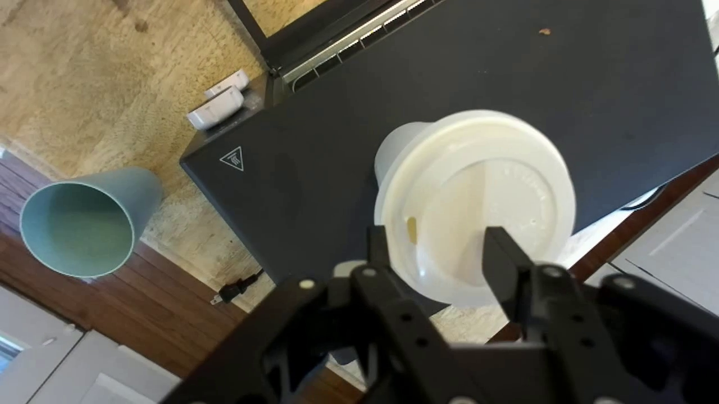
- closer to viewer point column 595, row 295 vs the lid at column 478, row 196: point column 595, row 295
- closer to viewer point column 674, row 209 vs point column 668, row 120: point column 668, row 120
- closer to viewer point column 549, row 288 vs point column 373, row 187: point column 549, row 288
- point column 659, row 206 depth: 1.617 m
- distance from camera to point column 141, row 357: 1.569 m
- range the lid at column 478, row 196 to point column 595, row 295: 0.060 m
